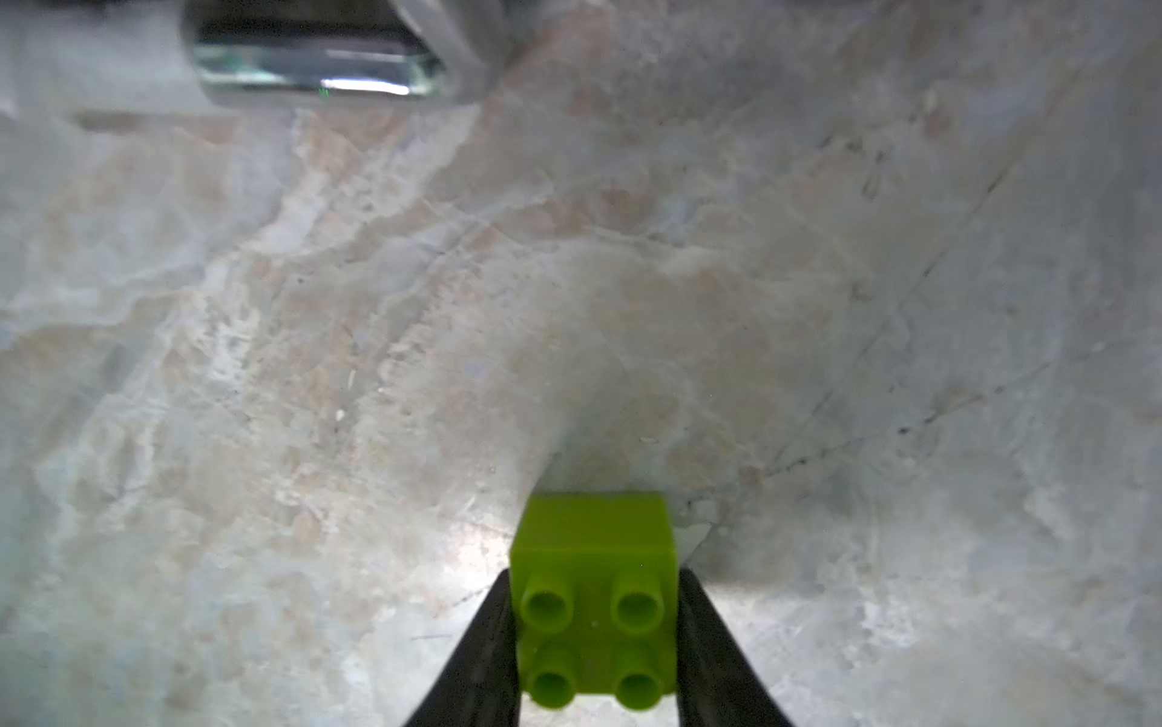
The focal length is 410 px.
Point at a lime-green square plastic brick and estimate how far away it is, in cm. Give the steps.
Location: (595, 556)
Opposite edges: (513, 601), (676, 601)
Size in pixels = 676 - 513 = 163 px
Actual size ≈ 3.1 cm
Distance = focal length × actual size / size in pixels = 410 × 3.1 / 163 = 7.8 cm
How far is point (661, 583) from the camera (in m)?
0.076
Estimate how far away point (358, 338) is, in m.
0.088
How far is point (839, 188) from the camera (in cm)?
7.9
